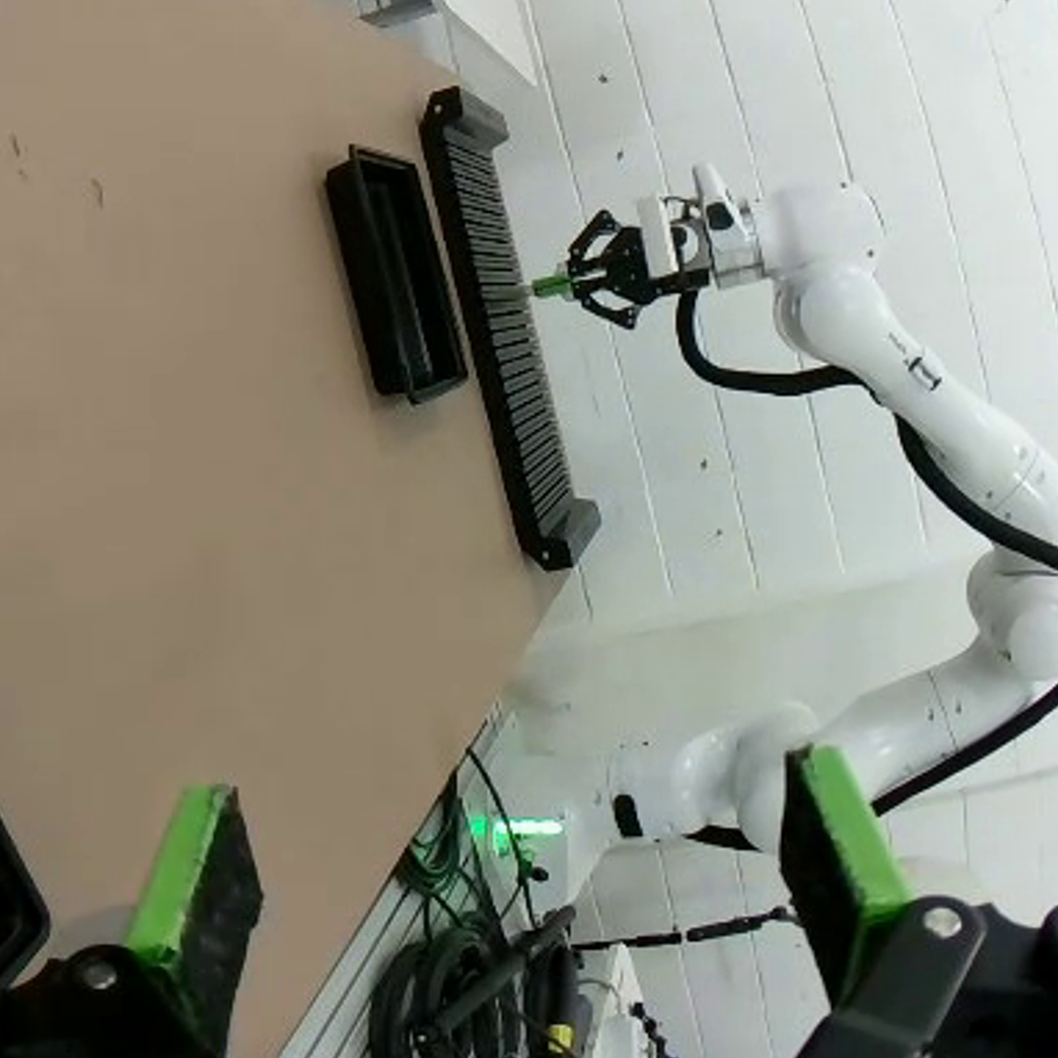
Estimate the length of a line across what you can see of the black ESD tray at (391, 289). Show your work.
True size ≈ 19.0 cm
Edge pixels: (365, 150), (426, 398)
Size in pixels = √((426 - 365)² + (398 - 150)²) = 255 px
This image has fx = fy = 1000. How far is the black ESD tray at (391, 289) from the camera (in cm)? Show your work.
Distance from the camera = focal length × true size / size in pixels = 1000 × 19.0 / 255 = 74.5 cm
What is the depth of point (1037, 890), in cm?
216.8
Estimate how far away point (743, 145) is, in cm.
201.6
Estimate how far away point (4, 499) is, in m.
0.331
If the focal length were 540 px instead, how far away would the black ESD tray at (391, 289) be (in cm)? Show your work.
Distance from the camera = focal length × true size / size in pixels = 540 × 19.0 / 255 = 40.2 cm
